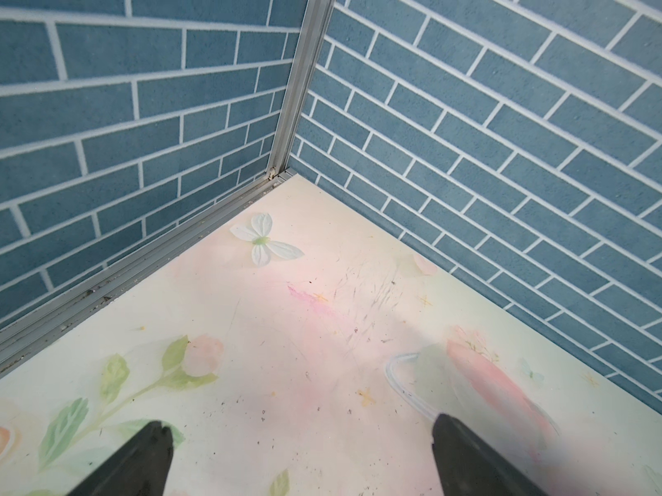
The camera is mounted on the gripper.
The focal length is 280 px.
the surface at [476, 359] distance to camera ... 43.8 cm
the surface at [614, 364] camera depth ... 55.0 cm
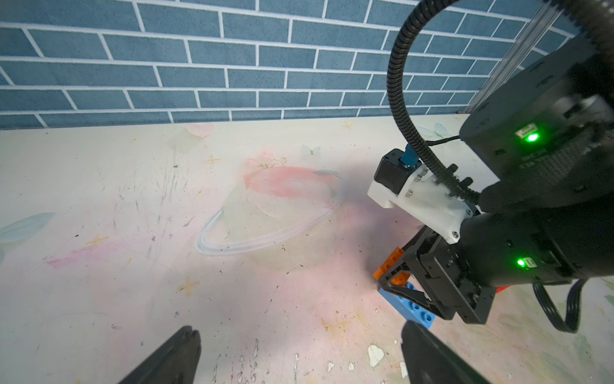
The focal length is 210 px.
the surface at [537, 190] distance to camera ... 10.6 cm
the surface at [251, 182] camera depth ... 36.5 cm
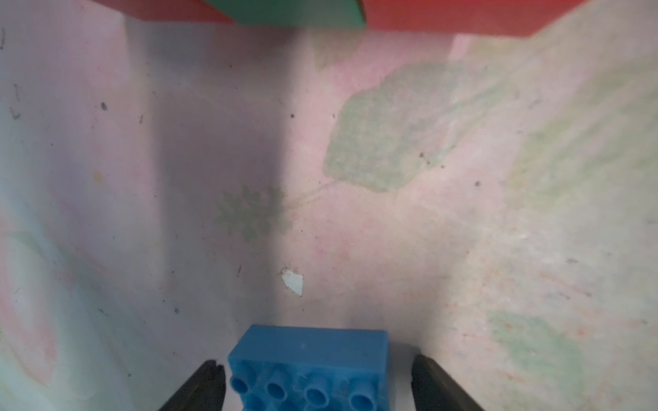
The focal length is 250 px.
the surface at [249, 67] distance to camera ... 8.0 cm
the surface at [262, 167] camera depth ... 8.8 cm
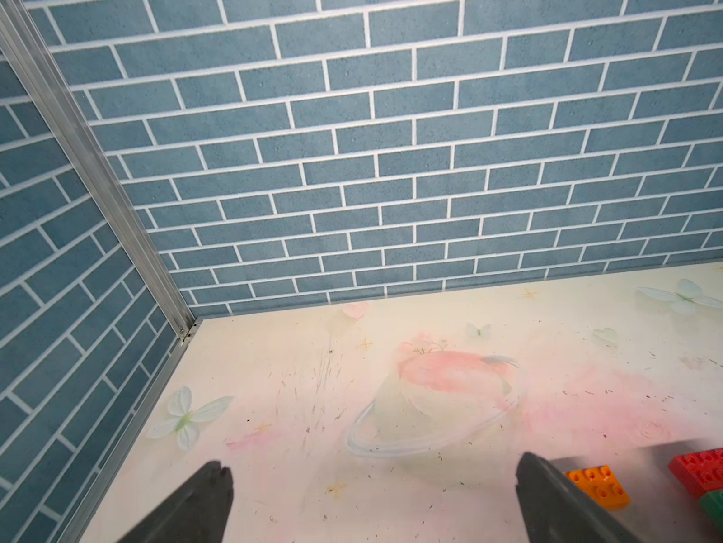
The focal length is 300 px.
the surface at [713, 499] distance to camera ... 24.9 cm
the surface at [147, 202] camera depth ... 53.3 cm
